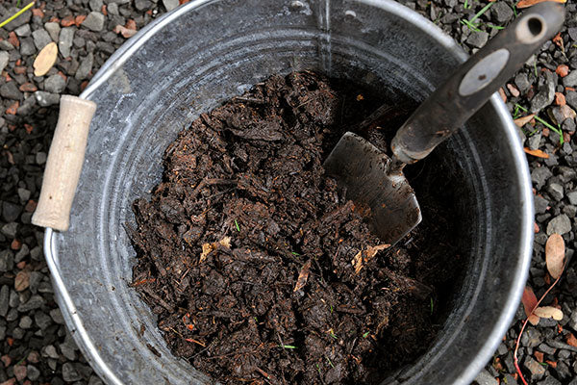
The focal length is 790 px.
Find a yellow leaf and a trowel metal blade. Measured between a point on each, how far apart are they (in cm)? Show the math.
Yellow leaf: at (366, 256), depth ≈ 58.1 cm
Trowel metal blade: at (374, 187), depth ≈ 58.4 cm
Offset across the image ≈ 5.2 cm
Depth offset = 58.4 - 58.1 = 0.3 cm
Total distance = √(offset across the image² + depth offset²) = √(5.2² + 0.3²) = 5.2 cm
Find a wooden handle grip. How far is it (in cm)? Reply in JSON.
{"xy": [64, 163], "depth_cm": 50.9}
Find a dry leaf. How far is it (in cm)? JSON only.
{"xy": [555, 255], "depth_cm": 66.0}
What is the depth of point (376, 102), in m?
0.605
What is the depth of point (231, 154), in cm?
60.7
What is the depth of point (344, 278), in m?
0.576
